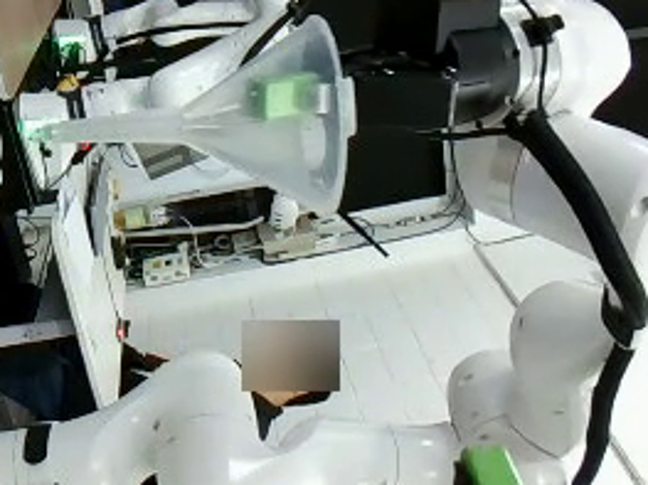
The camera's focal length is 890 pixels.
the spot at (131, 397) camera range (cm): 91.5
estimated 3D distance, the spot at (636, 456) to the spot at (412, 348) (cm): 126.4
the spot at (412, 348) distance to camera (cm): 426.0
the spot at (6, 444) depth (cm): 84.6
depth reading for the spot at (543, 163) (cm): 56.3
